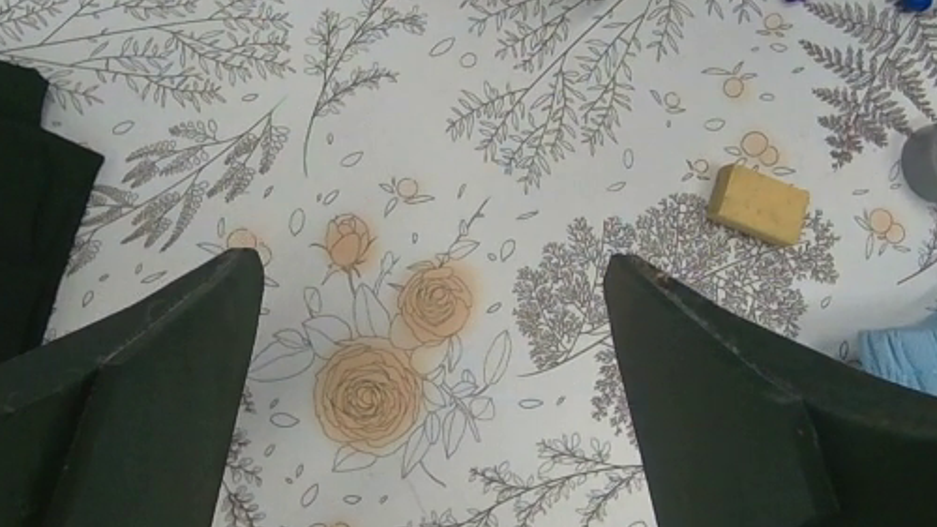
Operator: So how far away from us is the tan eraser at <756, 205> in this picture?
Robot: 276 mm.
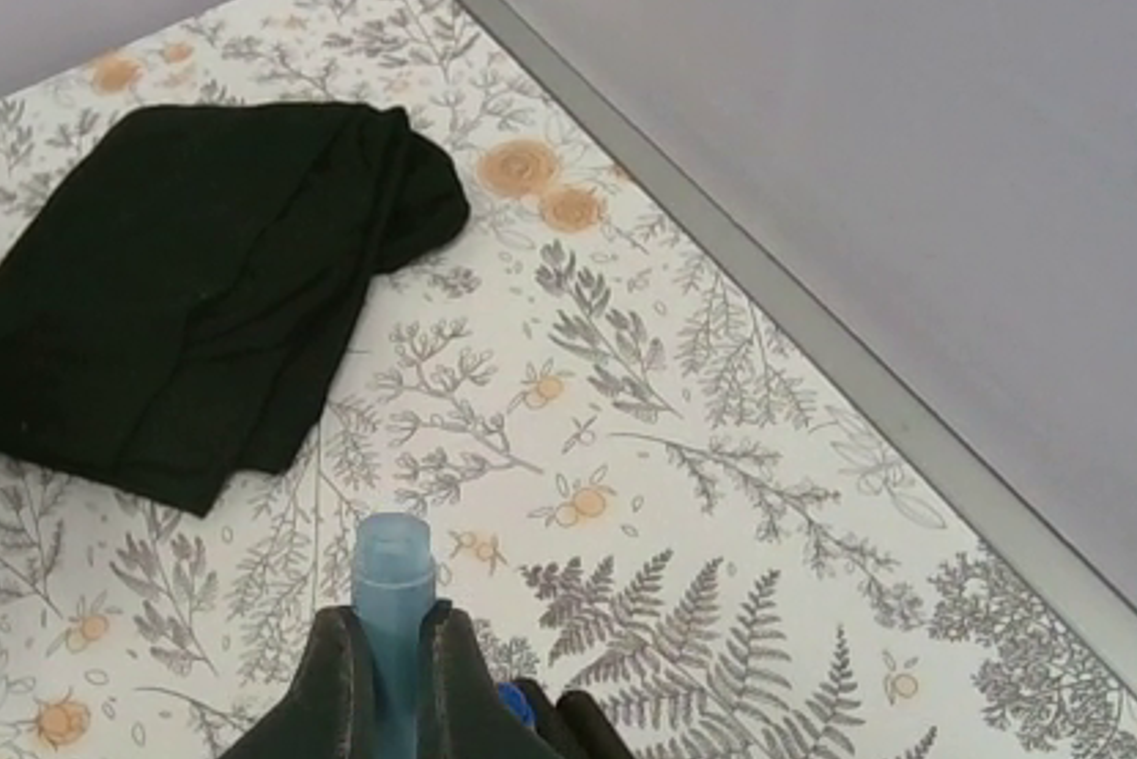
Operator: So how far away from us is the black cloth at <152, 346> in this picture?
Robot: 463 mm.
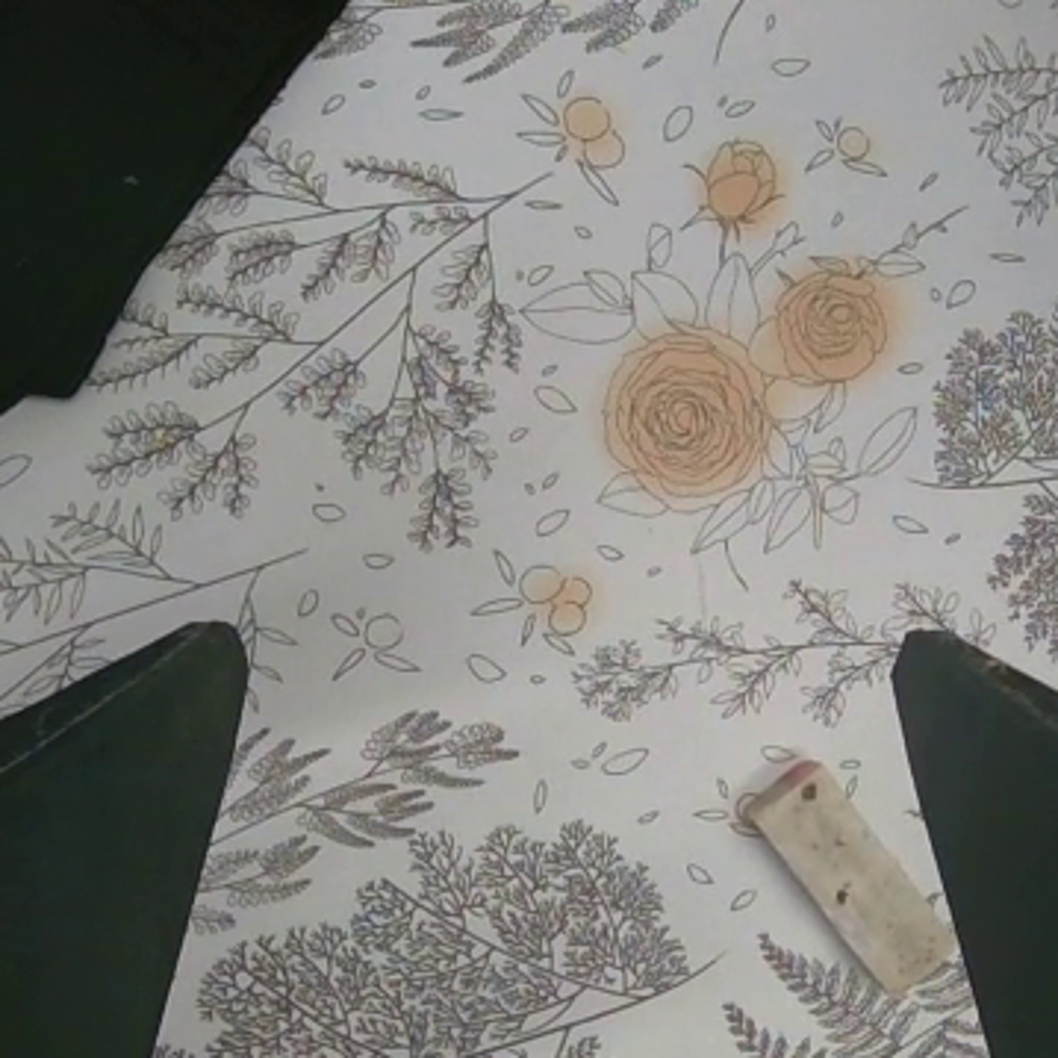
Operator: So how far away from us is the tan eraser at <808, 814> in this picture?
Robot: 259 mm.
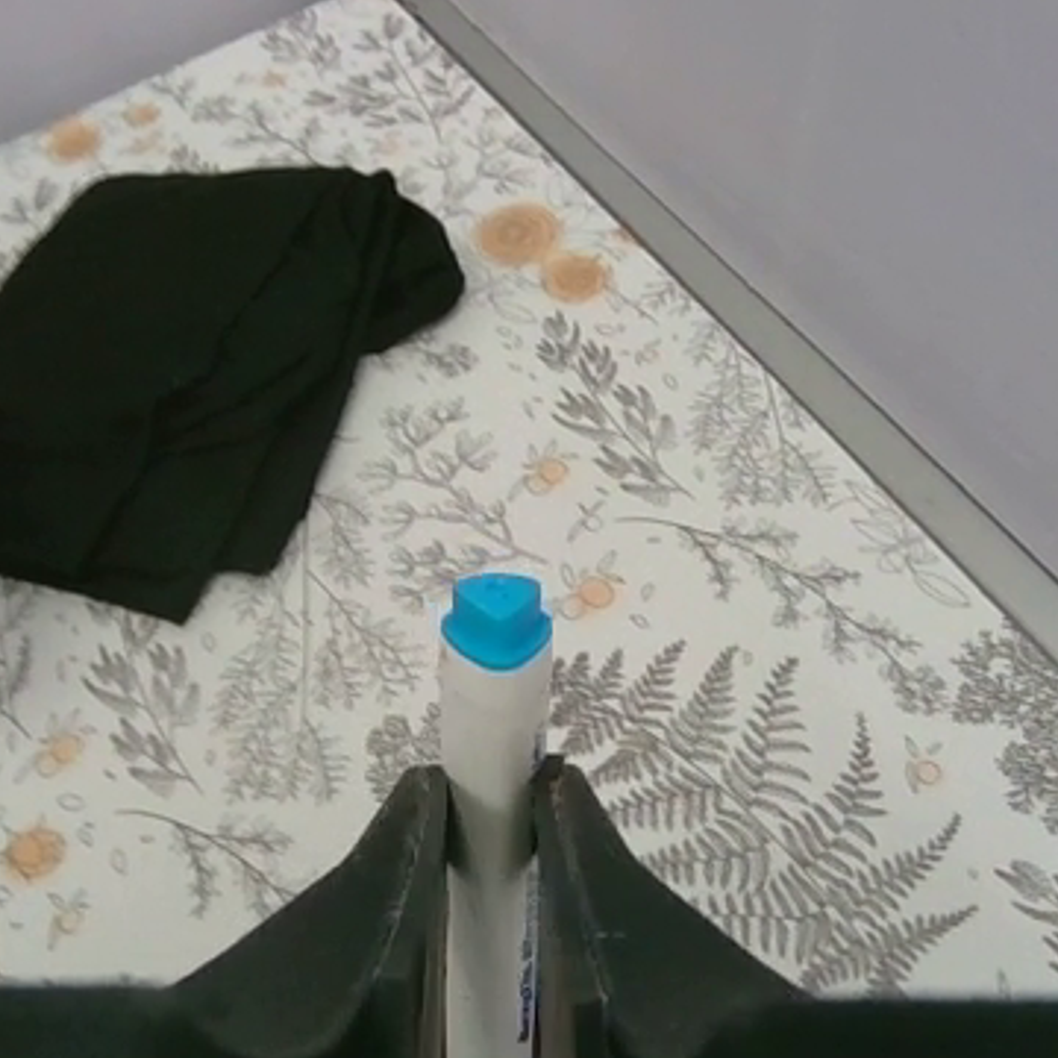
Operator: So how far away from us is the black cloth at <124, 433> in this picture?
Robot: 454 mm.
